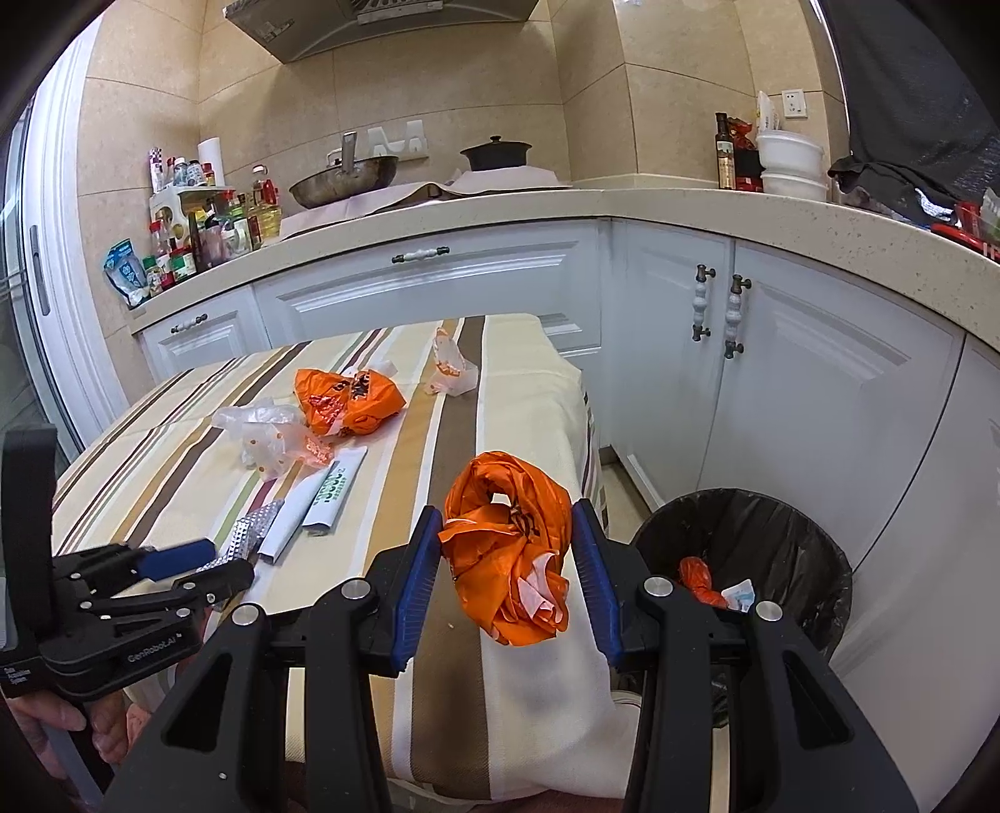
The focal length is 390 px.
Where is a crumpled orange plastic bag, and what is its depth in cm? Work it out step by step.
Position in the image: (510, 545)
Edges: (441, 546), (567, 550)
Size in the image = sqrt((567 - 441)^2 + (550 - 546)^2) = 126 px
Real size ≈ 3.5 cm
Distance = focal length * real size / size in the image = 390 * 3.5 / 126 = 10.8 cm
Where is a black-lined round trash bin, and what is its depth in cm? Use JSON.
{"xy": [750, 532], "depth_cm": 40.3}
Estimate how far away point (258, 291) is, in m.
0.68
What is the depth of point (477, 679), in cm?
12.9
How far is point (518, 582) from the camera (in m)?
0.10
